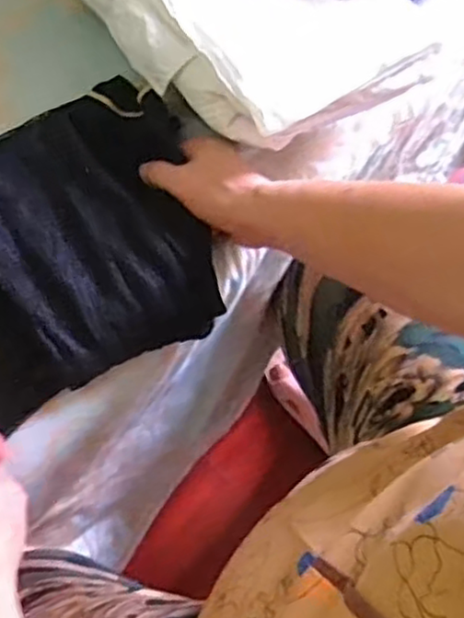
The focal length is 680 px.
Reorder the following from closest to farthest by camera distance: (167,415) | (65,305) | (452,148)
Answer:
(65,305), (167,415), (452,148)

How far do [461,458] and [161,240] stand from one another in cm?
29.8

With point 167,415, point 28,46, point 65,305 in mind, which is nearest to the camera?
point 65,305

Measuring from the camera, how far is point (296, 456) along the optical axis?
3.573 feet

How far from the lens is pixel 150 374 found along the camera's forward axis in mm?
571

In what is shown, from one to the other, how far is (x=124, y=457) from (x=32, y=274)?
9.56 inches

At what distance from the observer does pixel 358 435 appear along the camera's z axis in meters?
0.601

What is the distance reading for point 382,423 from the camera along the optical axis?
1.911 ft

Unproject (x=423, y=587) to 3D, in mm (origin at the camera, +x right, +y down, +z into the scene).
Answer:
(68, 100, 256)

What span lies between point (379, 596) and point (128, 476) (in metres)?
0.468

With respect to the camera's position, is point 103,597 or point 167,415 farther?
point 167,415

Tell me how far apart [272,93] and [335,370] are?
25.3 centimetres

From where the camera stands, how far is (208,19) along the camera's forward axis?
20.51 inches

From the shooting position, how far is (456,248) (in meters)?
0.389

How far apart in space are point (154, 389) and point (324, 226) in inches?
8.82

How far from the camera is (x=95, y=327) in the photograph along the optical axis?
1.657 ft

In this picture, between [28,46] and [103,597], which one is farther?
[28,46]

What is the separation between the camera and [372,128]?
25.59 inches

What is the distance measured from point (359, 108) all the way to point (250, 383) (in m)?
0.351

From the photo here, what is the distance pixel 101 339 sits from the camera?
50.5cm

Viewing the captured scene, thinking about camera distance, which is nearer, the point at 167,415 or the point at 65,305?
the point at 65,305

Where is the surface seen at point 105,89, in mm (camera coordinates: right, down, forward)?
(-113, -196, 594)

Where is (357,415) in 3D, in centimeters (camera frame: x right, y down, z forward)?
(10.6, 9.1, 60.3)
